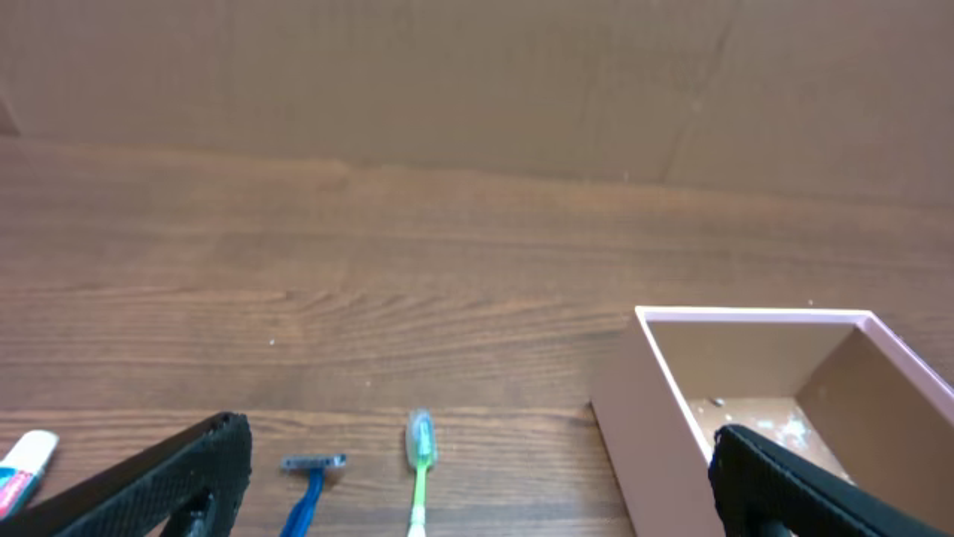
Query: How far is the green-and-white toothbrush at pixel 419,434 from my fingertips? Roughly is fine. Answer in a sentence.
Result: It's 23 cm.
